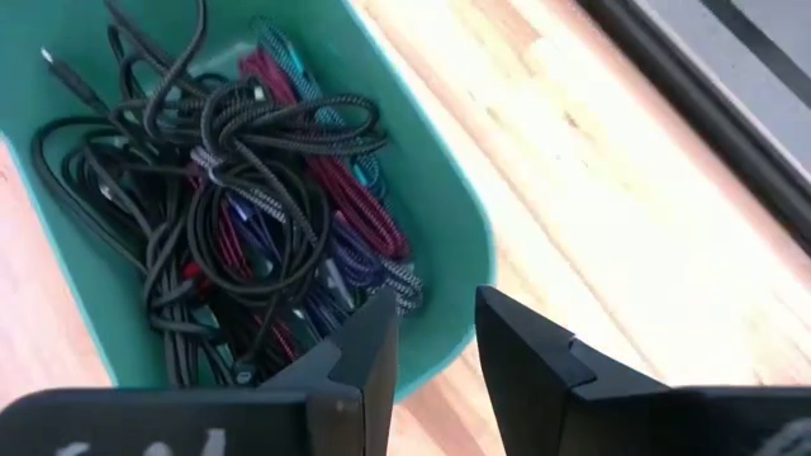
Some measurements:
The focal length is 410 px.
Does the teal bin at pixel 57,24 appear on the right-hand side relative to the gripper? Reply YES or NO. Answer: NO.
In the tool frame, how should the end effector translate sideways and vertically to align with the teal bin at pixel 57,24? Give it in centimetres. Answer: Left by 20.7 centimetres / up by 8.3 centimetres.
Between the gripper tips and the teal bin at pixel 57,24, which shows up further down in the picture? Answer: The gripper tips.
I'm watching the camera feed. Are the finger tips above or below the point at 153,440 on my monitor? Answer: Above.
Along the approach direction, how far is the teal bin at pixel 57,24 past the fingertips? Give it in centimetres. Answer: 16.3 centimetres.
